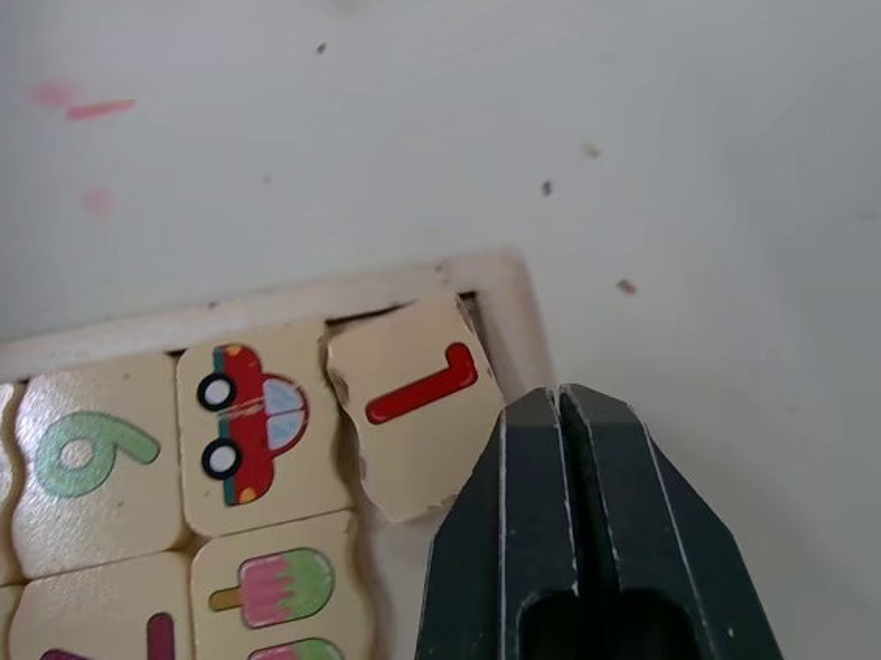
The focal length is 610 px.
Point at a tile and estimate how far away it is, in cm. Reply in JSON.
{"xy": [98, 503], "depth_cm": 10.3}
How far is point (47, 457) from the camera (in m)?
0.10
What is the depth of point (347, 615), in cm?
9.8
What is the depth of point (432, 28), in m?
0.14
